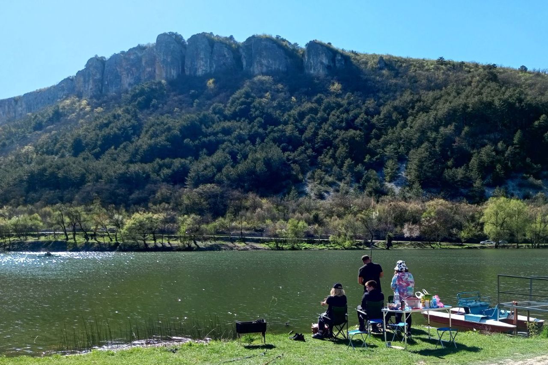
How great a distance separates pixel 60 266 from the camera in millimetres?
56562

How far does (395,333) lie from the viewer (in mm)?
14766

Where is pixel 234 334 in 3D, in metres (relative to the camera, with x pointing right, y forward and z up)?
(-1.72, 21.05, -6.59)

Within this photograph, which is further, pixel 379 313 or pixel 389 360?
pixel 379 313

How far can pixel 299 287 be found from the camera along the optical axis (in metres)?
35.2

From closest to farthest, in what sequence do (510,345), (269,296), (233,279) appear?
(510,345), (269,296), (233,279)

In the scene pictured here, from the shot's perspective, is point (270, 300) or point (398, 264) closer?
point (398, 264)

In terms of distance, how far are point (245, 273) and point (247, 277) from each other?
164 inches

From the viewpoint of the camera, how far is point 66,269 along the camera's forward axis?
53031 mm

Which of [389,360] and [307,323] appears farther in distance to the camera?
[307,323]

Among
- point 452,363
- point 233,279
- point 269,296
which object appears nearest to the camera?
point 452,363

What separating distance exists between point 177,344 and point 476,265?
133 ft

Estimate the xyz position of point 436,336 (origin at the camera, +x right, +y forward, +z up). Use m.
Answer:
(5.48, 16.38, -5.19)

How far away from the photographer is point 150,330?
2206 centimetres

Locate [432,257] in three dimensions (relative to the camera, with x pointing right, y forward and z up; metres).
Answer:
(20.72, 63.28, -9.76)

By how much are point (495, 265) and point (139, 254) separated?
2138 inches

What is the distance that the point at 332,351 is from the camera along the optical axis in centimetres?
1381

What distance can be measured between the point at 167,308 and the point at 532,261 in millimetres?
41926

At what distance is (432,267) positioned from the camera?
48.2 m

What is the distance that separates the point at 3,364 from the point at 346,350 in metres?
9.97

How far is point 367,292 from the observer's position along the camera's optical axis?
1538 cm

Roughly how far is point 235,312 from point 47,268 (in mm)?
36052

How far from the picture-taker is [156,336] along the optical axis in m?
21.1
